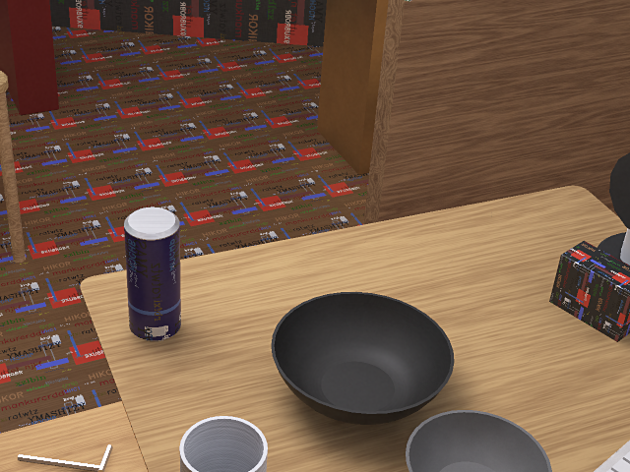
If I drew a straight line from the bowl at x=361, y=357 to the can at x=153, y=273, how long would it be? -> 0.225 metres
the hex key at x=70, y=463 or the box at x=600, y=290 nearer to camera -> the hex key
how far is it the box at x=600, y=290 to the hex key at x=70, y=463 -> 0.561 metres
